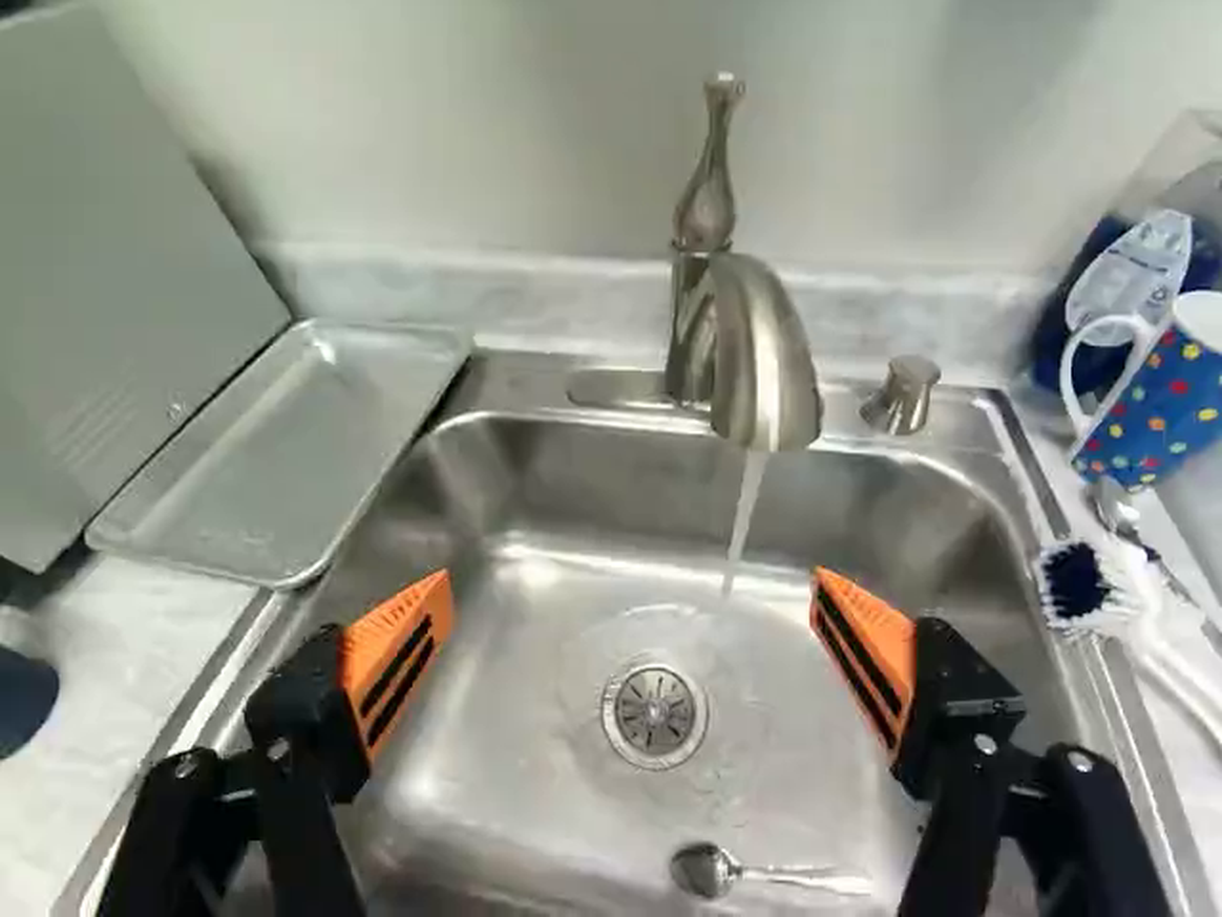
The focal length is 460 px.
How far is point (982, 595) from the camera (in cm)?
38.0
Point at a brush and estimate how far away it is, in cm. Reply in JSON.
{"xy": [1098, 583], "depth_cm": 28.6}
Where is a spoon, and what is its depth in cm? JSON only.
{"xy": [709, 872], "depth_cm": 40.3}
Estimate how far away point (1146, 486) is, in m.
0.361
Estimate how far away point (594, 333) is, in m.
0.518
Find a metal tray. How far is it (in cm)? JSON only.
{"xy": [289, 459], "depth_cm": 44.3}
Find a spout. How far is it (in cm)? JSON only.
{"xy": [764, 371], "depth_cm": 20.6}
